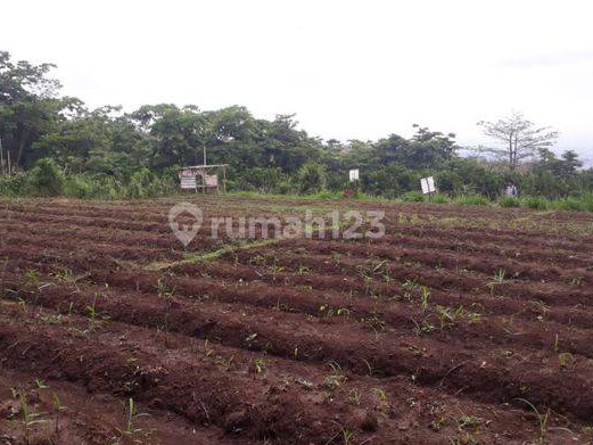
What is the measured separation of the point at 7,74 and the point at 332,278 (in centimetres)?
2440

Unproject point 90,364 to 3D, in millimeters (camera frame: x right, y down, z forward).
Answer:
(-1507, 1040, 4003)

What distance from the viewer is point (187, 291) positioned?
5.78 meters

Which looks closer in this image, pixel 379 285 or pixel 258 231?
pixel 379 285

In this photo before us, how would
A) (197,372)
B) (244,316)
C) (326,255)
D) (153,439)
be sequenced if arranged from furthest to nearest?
(326,255), (244,316), (197,372), (153,439)

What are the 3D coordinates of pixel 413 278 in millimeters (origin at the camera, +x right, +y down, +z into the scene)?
(1352, 645, 6469)

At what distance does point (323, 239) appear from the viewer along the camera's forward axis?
9.01 metres

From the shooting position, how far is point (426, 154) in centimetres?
2864

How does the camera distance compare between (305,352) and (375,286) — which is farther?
(375,286)

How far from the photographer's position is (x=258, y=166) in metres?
26.4

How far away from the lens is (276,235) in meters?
9.49

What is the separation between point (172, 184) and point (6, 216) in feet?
34.4

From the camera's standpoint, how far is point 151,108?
28438 millimetres

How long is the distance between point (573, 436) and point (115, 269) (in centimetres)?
521

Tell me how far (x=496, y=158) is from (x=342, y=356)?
2699 centimetres

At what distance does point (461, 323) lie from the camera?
481 centimetres

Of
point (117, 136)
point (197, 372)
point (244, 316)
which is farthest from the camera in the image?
point (117, 136)

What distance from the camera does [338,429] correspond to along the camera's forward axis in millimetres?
3185

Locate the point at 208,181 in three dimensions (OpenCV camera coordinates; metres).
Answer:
(-3.49, -1.63, 21.92)

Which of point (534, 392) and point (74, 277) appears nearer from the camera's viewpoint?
point (534, 392)

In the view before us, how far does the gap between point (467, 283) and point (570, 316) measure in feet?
4.11

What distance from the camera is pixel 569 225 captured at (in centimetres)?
1163

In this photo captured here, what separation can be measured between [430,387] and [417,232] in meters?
6.32
